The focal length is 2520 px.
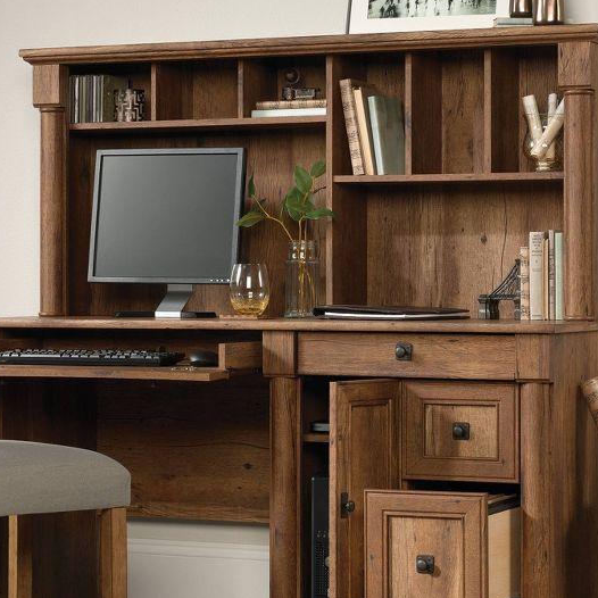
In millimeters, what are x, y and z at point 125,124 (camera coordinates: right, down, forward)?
(-463, -466, 6754)

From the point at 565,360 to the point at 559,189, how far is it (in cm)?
78

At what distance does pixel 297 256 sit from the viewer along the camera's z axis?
21.2 feet

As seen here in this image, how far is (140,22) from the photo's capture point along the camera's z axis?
7.11 metres

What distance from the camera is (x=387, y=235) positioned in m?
6.66

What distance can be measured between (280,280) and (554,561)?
1522 mm

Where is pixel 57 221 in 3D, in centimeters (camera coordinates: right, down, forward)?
(-66, -21, 689)

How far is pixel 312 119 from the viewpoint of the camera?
6447 mm

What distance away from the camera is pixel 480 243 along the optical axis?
6.49 m

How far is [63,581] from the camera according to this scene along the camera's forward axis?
6.67 meters

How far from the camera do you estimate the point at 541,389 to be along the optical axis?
5.52 m

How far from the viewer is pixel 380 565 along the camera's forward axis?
5.54m

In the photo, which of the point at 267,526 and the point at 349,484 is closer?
the point at 349,484

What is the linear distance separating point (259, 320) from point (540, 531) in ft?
3.03

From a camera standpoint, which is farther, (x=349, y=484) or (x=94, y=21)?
(x=94, y=21)

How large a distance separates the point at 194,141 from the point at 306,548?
1.44 m

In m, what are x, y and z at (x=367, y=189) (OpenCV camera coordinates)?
(0.18, -0.29, 6.64)

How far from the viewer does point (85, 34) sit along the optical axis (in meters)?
7.20

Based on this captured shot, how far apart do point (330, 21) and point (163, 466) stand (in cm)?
131

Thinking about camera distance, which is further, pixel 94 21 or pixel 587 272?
pixel 94 21

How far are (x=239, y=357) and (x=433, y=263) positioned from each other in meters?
0.92
